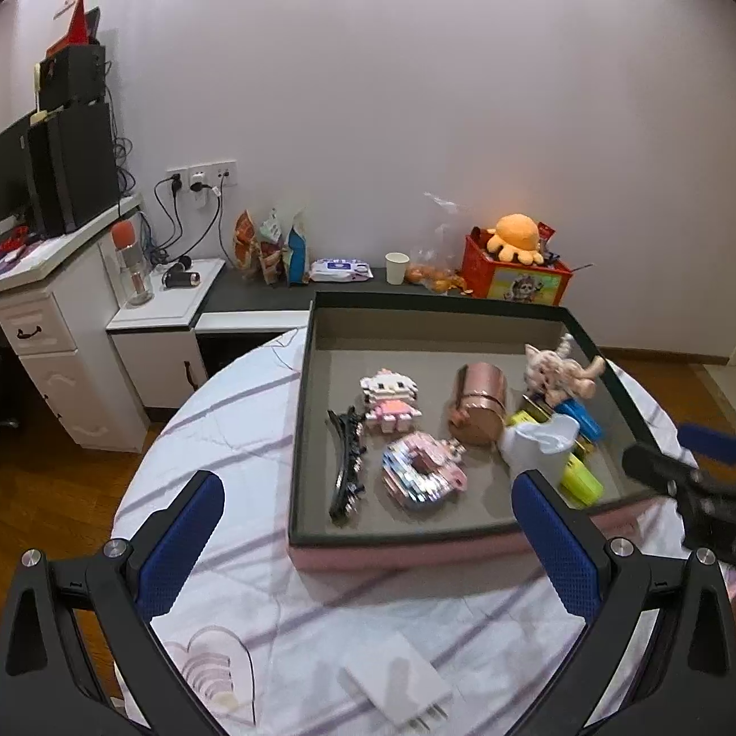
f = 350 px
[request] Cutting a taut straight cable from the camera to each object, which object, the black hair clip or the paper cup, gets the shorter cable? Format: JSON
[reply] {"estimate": "the black hair clip"}
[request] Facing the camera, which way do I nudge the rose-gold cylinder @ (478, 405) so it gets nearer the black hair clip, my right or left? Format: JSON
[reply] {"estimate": "right"}
